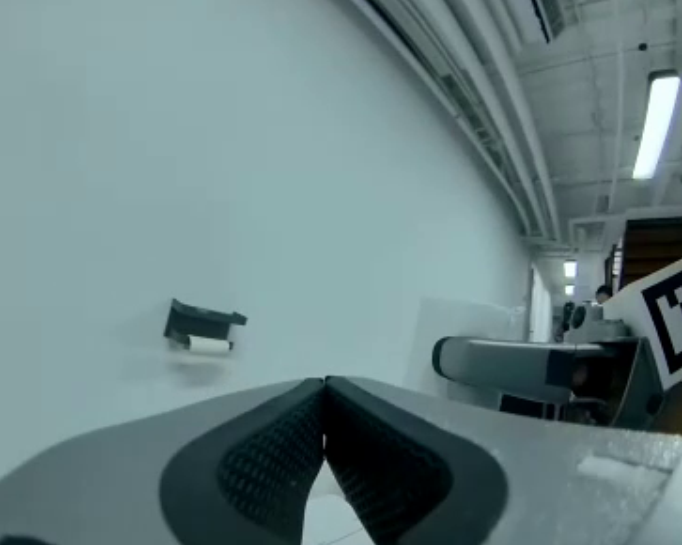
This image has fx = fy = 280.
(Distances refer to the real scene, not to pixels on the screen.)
pixel [74, 130] to pixel [123, 202] straight line - 210 mm
depth to pixel [335, 230] - 1060 mm
camera-to-pixel [412, 156] distance - 1469 mm
pixel [412, 156] / pixel [138, 337] distance - 1484 mm
distance camera to pixel [85, 277] - 504 mm
